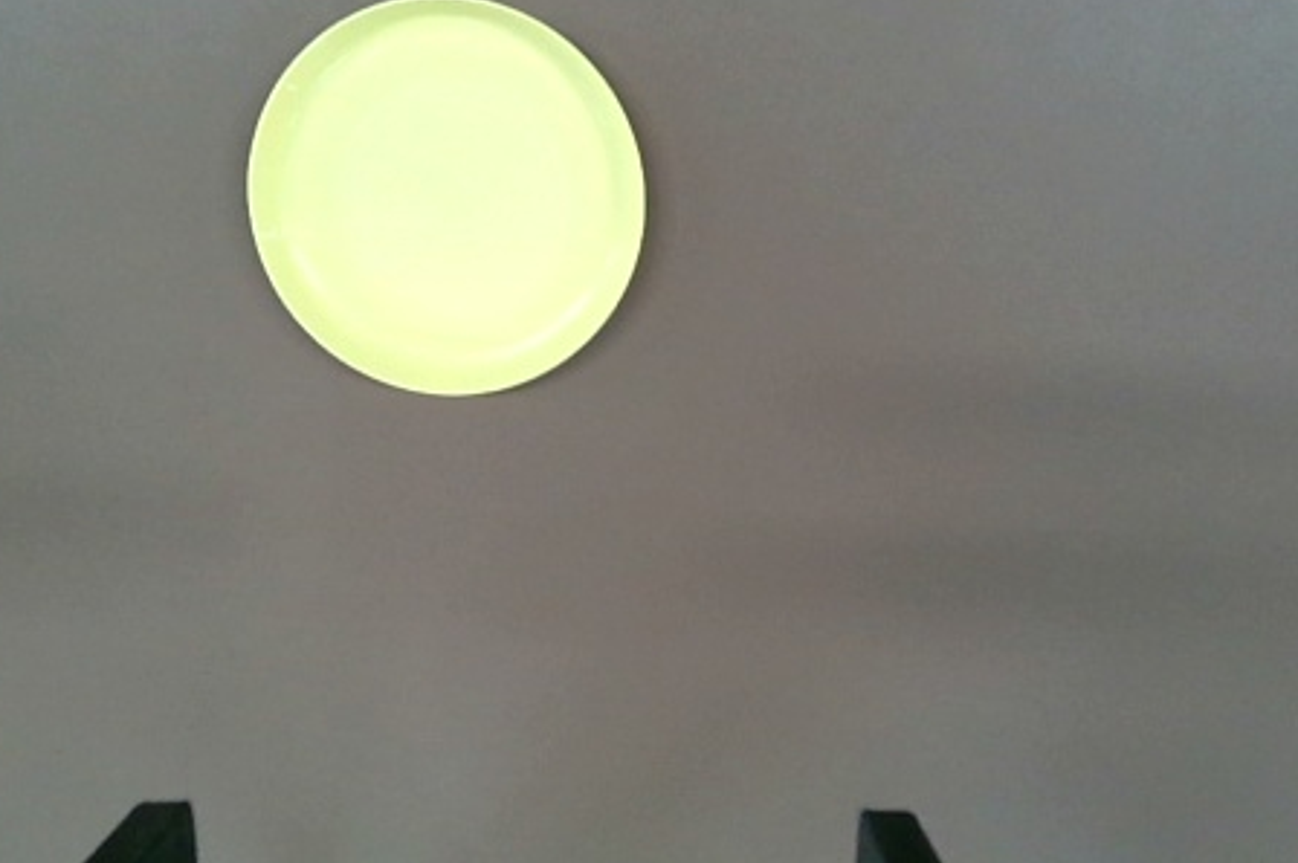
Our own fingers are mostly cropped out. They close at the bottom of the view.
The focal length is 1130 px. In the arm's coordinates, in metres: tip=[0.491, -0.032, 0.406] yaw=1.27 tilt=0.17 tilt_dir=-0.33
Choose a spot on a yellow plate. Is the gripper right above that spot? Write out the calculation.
Yellow plate: pixel (447, 178)
Where the gripper would land: (585, 321)
Gap right in the picture ≈ -0.064 m
Gap up in the picture ≈ 0.069 m
Picture right, in the arm's axes = (cos(yaw), sin(yaw)) = (cos(1.27), sin(1.27)) = (0.296, 0.955)
Picture up, in the arm's axes = (-sin(yaw), cos(yaw)) = (-0.955, 0.296)
Move = gap right * picture right + gap up * picture up = -0.064 * (0.296, 0.955) + 0.069 * (-0.955, 0.296) = (-0.085, -0.041) m
New position = tip + move = (0.491, -0.032) + (-0.085, -0.041) = (0.406, -0.073) m
Length of the move = sqrt((-0.085)^2 + (-0.041)^2) = 0.094 m
Lined up (within 0.02 m)? 0.094 >= 0.02, so no
